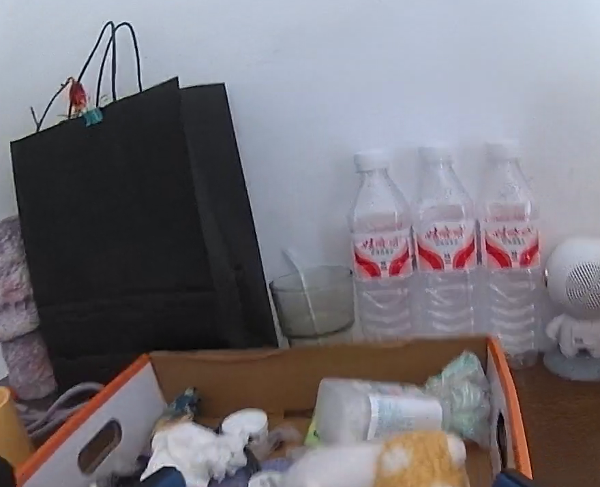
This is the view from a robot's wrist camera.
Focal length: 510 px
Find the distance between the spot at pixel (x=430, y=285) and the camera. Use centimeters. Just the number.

47.4

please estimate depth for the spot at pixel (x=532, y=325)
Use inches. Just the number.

17.9

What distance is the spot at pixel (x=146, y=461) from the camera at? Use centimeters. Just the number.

36.5

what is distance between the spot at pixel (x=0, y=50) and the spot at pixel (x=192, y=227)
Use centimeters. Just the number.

47.4

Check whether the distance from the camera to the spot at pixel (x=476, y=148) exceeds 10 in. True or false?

True

